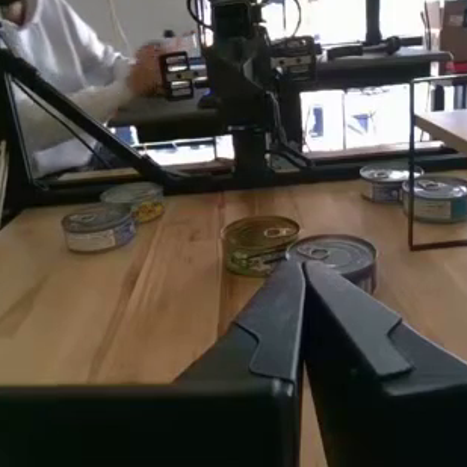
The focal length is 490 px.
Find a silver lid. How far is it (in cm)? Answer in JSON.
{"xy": [440, 188], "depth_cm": 60.6}
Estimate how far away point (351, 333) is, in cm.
7.2
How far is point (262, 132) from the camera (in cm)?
74.5
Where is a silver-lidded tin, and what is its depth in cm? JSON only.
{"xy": [102, 225], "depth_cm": 58.3}
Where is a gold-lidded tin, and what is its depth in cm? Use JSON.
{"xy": [259, 236], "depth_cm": 51.8}
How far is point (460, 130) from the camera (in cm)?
40.9
